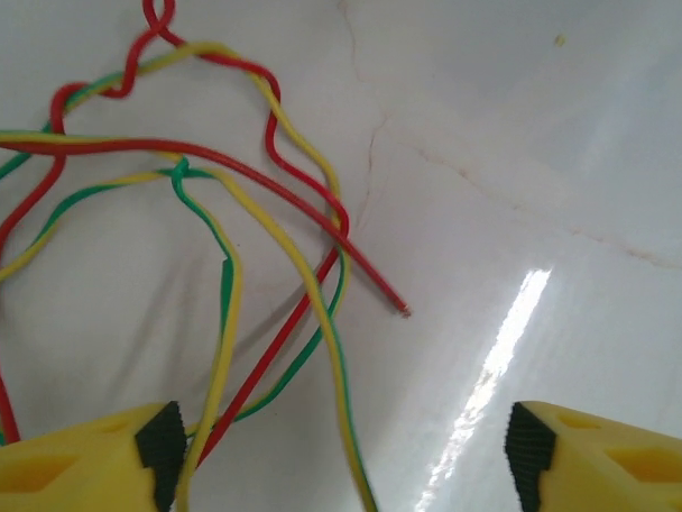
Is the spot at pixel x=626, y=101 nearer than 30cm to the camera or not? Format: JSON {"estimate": true}
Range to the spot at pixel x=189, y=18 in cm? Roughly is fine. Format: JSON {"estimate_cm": 15}
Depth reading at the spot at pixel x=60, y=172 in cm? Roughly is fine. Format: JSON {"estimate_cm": 14}
